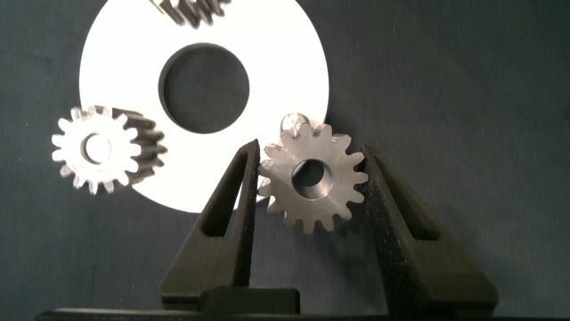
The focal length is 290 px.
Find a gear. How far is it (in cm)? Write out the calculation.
Location: (109, 151)
Opposite edges: (106, 108), (110, 192)
Apparent size = √((110 − 106)² + (192 − 108)²) = 84 px
True size ≈ 4.1 cm
Depth = focal length × true size / apparent size = 290 × 4.1 / 84 = 14.2 cm
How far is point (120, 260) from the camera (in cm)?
17.4
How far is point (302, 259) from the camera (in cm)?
17.8
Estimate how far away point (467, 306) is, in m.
0.06
